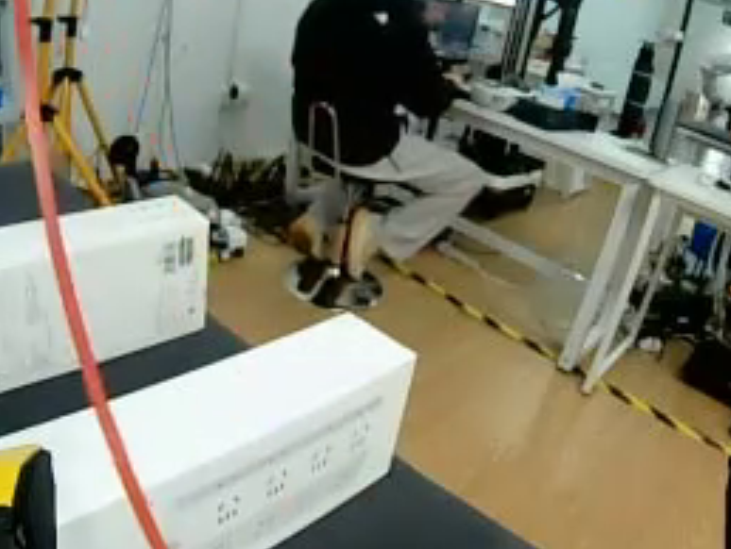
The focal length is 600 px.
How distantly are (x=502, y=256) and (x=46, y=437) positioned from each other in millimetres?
2632

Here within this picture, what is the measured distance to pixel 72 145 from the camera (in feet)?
5.871

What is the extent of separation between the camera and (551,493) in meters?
1.438

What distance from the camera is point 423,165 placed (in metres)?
2.039

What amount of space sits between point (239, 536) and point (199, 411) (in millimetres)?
83

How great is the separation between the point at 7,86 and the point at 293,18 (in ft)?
5.646

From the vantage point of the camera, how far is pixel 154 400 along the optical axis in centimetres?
28.9

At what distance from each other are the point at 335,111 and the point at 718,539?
5.583ft

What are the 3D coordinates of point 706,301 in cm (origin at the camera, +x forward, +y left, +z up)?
(244.5, -156.8, -16.3)

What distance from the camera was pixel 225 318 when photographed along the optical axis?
192.9 cm

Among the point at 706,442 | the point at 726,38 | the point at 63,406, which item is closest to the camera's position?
the point at 63,406

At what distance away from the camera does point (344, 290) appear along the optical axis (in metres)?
2.182

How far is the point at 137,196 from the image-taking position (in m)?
2.080

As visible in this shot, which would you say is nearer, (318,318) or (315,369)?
(315,369)

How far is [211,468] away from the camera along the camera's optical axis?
267mm

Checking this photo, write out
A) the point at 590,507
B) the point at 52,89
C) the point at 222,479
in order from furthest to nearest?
the point at 52,89 > the point at 590,507 > the point at 222,479

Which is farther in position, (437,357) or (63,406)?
(437,357)

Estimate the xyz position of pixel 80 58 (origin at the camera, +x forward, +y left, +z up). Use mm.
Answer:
(2255, 1248, 901)

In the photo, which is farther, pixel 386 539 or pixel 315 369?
pixel 386 539

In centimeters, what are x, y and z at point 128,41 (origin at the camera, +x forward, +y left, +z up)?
(239.6, 108.2, 102.3)

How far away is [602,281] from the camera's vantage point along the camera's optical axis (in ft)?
5.919

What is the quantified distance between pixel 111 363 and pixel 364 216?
5.463 feet

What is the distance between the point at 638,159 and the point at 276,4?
209.9cm
